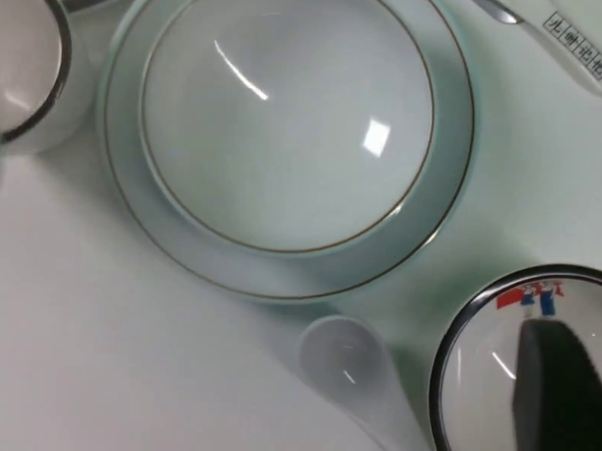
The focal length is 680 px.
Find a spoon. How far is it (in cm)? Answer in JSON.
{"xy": [347, 366], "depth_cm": 33.2}
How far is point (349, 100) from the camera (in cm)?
31.6
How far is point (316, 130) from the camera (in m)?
0.316
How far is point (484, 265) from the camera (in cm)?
34.2
